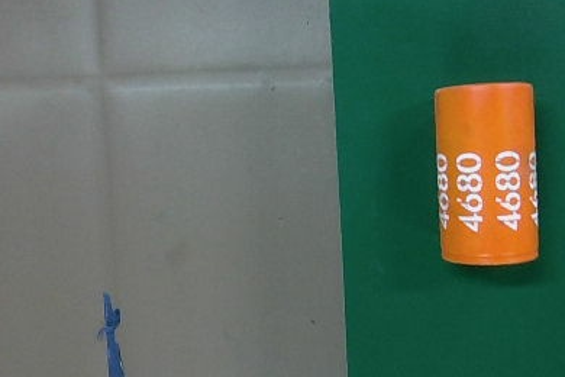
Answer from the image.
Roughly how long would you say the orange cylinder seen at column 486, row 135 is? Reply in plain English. That's around 0.084 metres.
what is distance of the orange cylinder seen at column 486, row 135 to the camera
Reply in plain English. Approximately 0.304 metres.
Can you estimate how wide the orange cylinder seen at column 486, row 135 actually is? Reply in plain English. About 0.047 metres, judging by the image.
